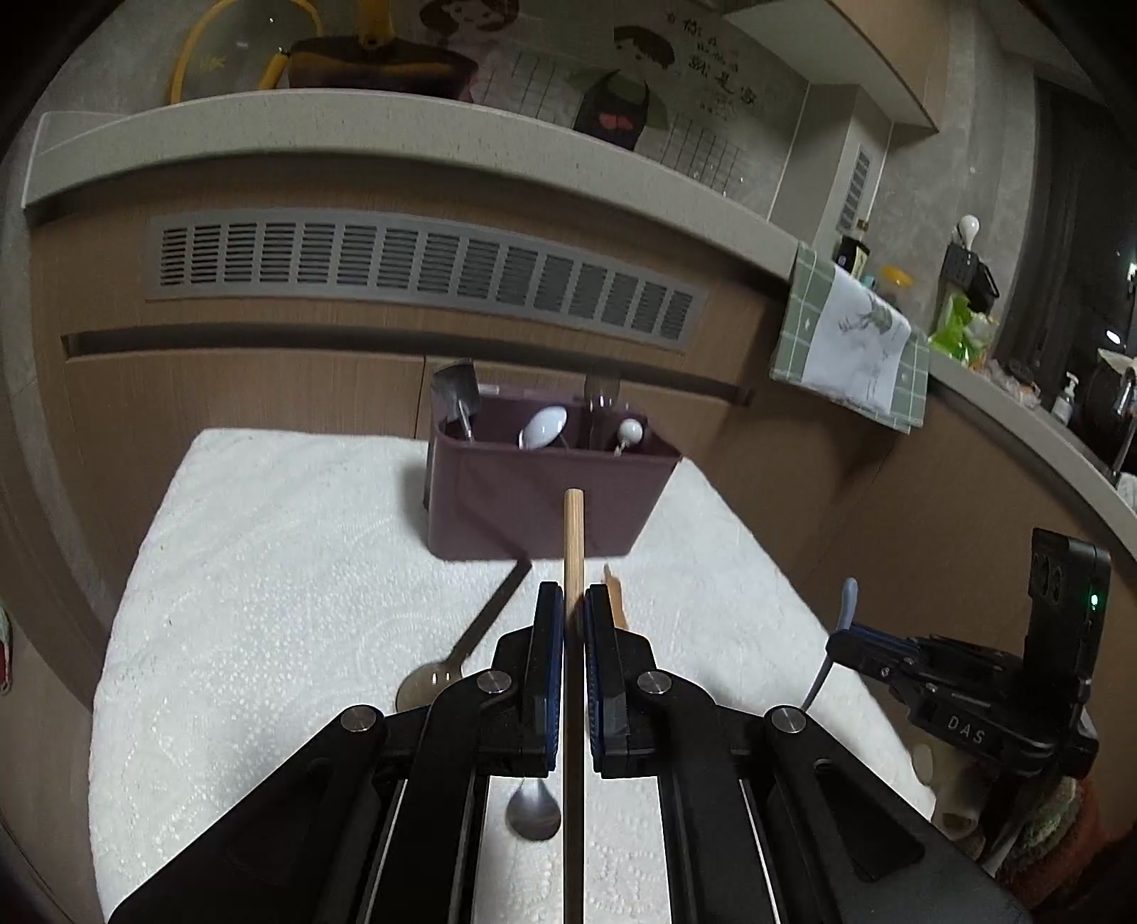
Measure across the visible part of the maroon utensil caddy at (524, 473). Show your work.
Physical size ~ 18.2 cm
Edges: (427, 473), (671, 473)
Size in pixels = 671 - 427 = 244 px
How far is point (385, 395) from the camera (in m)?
0.40
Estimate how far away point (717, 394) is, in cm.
56.0
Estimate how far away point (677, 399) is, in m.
0.53
